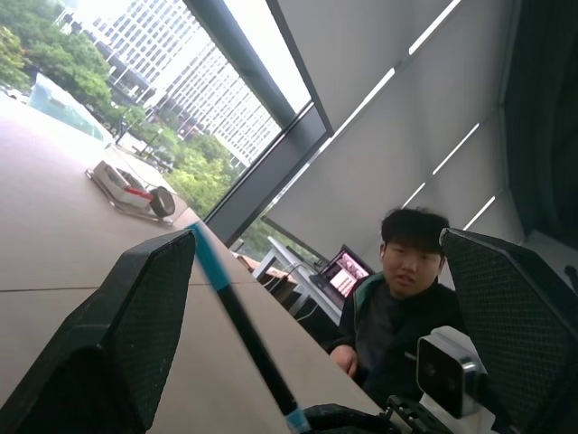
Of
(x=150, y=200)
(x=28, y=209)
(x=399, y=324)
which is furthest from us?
(x=399, y=324)

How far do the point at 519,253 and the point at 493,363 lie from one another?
0.03 meters

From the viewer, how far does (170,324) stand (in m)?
0.08

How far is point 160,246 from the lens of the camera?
0.262 ft

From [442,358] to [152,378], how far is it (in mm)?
208

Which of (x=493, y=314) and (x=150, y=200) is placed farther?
(x=150, y=200)

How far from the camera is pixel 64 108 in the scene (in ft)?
2.60

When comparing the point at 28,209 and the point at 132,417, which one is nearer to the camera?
the point at 132,417

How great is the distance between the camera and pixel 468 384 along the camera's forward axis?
0.709 ft

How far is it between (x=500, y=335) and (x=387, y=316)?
905mm

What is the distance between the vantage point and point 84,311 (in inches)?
2.43

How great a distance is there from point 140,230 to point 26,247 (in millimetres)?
225

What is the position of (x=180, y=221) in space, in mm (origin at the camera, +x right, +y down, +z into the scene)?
(-209, 0, 691)

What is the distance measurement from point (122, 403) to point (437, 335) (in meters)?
0.23

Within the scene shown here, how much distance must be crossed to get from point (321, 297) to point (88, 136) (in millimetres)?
962

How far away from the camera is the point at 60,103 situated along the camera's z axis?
2.730 ft

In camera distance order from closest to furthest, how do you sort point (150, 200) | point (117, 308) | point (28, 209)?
point (117, 308)
point (28, 209)
point (150, 200)

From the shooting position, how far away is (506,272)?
0.07 m

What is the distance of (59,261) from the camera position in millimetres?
300

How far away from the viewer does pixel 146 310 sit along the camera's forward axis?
0.07 meters

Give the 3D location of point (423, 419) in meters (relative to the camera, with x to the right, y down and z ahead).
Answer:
(0.085, 0.126, 0.226)

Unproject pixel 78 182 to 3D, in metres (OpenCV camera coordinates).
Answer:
(-0.282, -0.052, 0.476)

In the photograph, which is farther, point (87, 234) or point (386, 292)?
point (386, 292)
